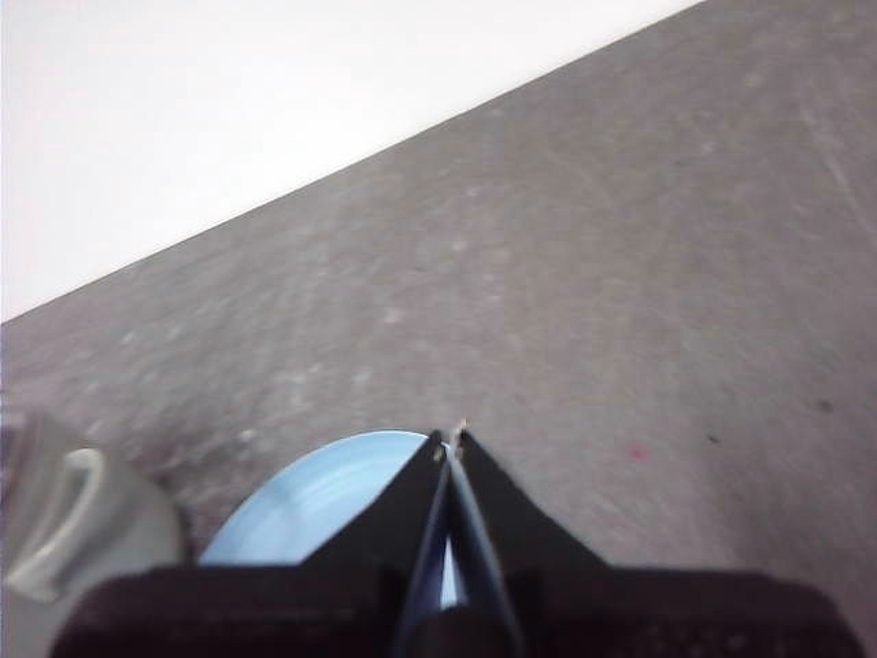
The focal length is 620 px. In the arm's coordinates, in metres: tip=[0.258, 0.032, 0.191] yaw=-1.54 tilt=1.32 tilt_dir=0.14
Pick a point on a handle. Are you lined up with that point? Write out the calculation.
Handle: at (34, 576)
Going straight down, the gripper lands: below the image
Error right in the image: about -0.225 m
Error up in the image: about 0.060 m
Image right, in the arm's axes = (cos(yaw), sin(yaw)) = (cos(-1.54), sin(-1.54)) = (0.031, -1.000)
Image up, in the arm's axes = (-sin(yaw), cos(yaw)) = (1.000, 0.031)
Move = error right * image right + error up * image up = -0.225 * (0.031, -1.000) + 0.060 * (1.000, 0.031) = (0.053, 0.227) m
Target = tip + move = (0.258, 0.032) + (0.053, 0.227) = (0.311, 0.259) m
Length of the move = sqrt(0.053^2 + 0.227^2) = 0.233 m
Lined up (within 0.02 m)? 0.233 >= 0.02, so no
